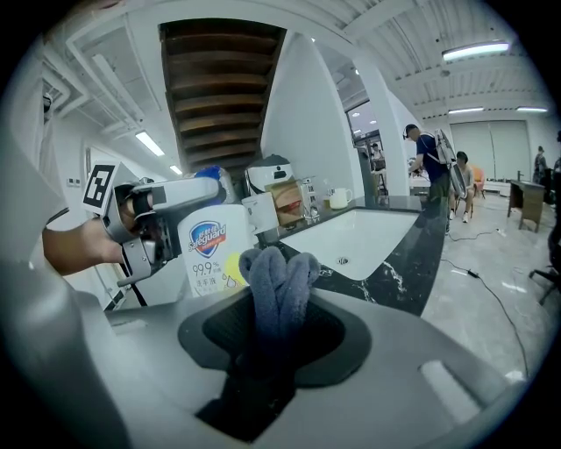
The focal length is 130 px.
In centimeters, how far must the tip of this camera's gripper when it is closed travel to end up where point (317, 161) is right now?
141.6

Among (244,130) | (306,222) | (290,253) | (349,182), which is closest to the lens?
(290,253)

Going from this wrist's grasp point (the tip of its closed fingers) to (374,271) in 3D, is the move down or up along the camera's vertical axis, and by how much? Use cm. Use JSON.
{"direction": "down", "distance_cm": 2.8}

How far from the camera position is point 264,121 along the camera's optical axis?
172.4cm

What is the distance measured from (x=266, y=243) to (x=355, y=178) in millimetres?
1063

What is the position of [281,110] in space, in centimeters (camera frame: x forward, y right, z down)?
(141.8, 4.7, -142.8)

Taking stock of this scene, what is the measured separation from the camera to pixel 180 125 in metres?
1.267

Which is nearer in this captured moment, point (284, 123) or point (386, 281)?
point (386, 281)

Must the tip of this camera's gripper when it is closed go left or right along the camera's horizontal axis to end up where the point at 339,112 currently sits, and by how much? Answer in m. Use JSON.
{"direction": "right", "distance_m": 0.539}

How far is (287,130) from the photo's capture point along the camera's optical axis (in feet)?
4.822

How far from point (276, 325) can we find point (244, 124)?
7.548ft

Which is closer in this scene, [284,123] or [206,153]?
[284,123]

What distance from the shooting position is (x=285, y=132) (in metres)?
1.524

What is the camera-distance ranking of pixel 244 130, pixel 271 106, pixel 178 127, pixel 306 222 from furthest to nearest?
1. pixel 244 130
2. pixel 271 106
3. pixel 178 127
4. pixel 306 222

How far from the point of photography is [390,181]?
134.2cm

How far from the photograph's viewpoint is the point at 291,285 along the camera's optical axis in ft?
0.272

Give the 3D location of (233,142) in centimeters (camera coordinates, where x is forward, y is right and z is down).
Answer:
(198.6, -75.1, -132.1)

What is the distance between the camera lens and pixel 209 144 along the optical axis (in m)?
1.741

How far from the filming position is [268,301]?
81 millimetres

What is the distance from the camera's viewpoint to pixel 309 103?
1.068 metres

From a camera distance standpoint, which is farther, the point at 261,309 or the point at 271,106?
the point at 271,106

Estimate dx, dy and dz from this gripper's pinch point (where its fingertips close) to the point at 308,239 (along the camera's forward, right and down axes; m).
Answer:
(0.311, 0.103, 0.008)

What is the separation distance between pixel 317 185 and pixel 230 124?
1515 millimetres

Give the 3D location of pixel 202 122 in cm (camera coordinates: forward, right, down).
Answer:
(138.7, -100.3, -131.5)

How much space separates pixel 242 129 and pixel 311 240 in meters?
2.188

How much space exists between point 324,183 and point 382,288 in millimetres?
1305

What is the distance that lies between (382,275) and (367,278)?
0.025 meters
